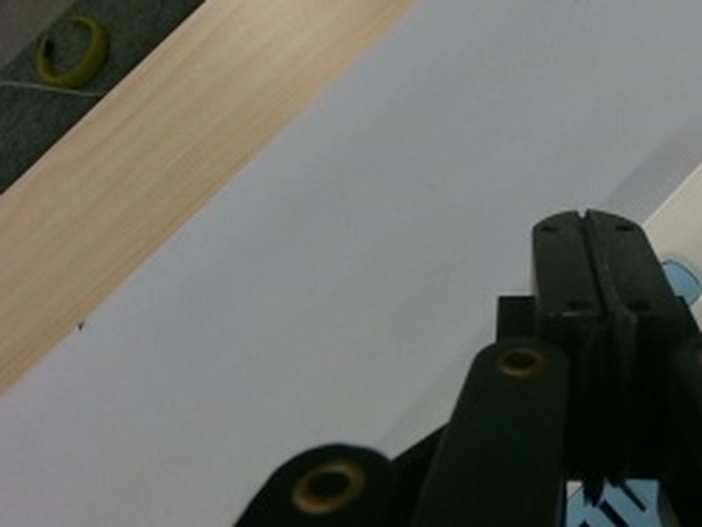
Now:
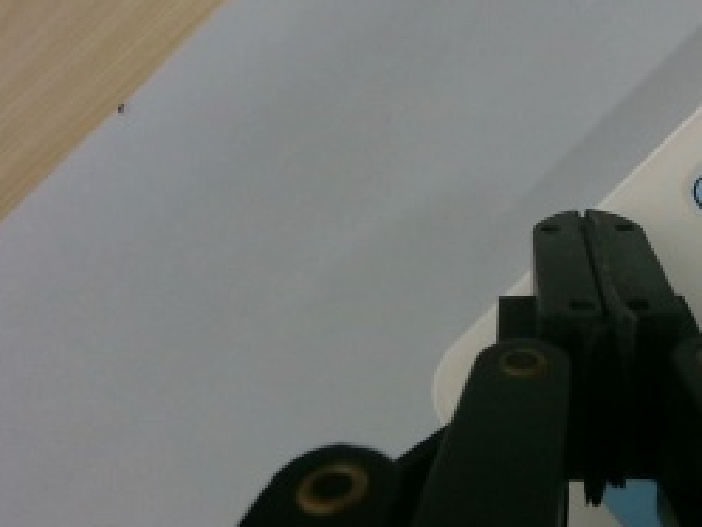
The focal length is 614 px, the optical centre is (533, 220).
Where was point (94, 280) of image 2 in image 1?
[45, 481]
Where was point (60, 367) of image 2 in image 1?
out of view
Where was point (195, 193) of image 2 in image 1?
[136, 403]
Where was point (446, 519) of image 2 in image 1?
on the gripper
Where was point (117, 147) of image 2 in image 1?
[75, 361]
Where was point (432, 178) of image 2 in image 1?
[328, 395]
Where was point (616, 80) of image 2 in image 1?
[473, 313]
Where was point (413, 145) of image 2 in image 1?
[313, 365]
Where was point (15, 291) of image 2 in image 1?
out of view
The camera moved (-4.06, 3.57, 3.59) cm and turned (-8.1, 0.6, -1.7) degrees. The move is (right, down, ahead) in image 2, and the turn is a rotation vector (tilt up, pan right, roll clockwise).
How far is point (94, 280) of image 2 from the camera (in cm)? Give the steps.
Same point in image 1: (45, 481)
Lens distortion: small
Without the rotation = (45, 481) rotated by (8.1, -0.6, 1.7) degrees = (51, 372)
Disparity in y = 372 - 280 = 92 px
Pixels from centre = 372 - 220 = 152 px
Depth = (focal length × move down - pixels from centre × move ahead) / disparity = (614 × 3.57 - 152 × 3.59) / 92 = (2191.98 - 545.68) / 92 = 1646.3 / 92 = 17.9 cm
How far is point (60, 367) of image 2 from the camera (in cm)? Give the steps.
Same point in image 1: out of view, so can't triangulate
Estimated depth ≈ 17.3 cm
